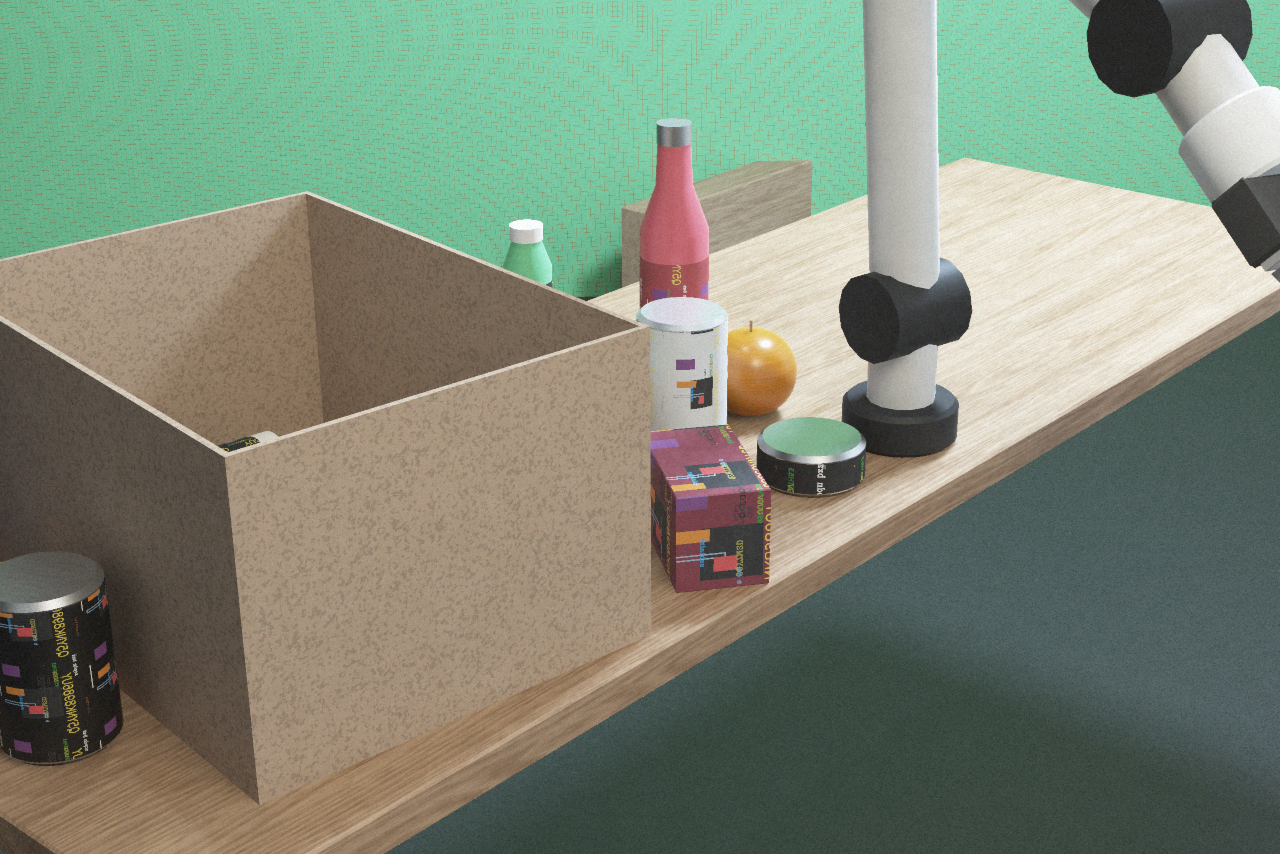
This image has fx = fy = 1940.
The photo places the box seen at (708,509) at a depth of 1.3 metres.
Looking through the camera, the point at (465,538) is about 1.2 metres away.
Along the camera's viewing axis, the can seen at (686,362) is 1.5 metres out.
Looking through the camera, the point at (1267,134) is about 1.2 metres away.
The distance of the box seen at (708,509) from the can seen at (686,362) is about 0.2 metres.
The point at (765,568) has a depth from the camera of 1.4 metres.
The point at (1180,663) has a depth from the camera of 2.8 metres.
